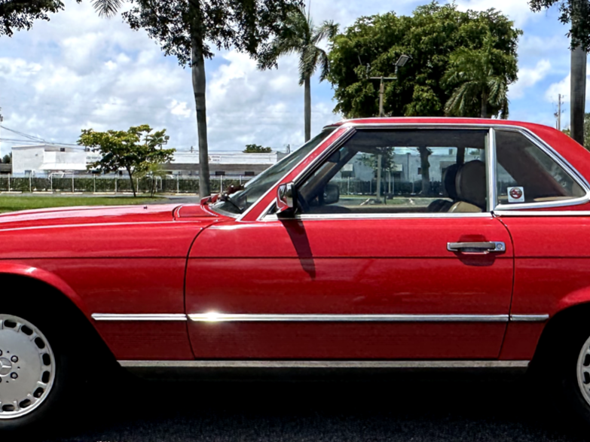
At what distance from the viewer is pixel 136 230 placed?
3572 millimetres

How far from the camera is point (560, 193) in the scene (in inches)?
137

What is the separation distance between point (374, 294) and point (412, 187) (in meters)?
0.65

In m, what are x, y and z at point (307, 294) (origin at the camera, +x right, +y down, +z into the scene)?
(0.07, 0.33, 3.38)

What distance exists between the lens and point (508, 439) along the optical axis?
3.52 m

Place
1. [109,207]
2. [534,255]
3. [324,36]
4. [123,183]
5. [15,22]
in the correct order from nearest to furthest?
[534,255], [109,207], [15,22], [324,36], [123,183]

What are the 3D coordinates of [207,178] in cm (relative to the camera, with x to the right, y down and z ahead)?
(-288, -143, 2558)

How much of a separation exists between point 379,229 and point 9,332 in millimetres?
1803

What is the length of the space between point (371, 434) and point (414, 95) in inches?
1476

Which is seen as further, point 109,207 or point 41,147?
point 41,147

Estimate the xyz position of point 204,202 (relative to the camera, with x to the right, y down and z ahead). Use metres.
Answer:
(-0.49, -0.10, 4.22)

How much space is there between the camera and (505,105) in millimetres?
37064

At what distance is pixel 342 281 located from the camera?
3361 millimetres

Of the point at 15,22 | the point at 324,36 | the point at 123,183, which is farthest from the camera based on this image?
the point at 123,183

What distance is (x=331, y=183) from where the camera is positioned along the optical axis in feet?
11.7

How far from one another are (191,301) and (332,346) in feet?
2.22

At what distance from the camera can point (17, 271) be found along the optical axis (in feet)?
11.6

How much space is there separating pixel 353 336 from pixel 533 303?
0.83 meters

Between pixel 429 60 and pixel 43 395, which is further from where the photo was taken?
pixel 429 60

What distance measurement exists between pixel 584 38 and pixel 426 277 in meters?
11.5

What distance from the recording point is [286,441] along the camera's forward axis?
3.58 metres

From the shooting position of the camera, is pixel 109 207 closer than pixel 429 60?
Yes

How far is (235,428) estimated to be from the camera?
3785 millimetres
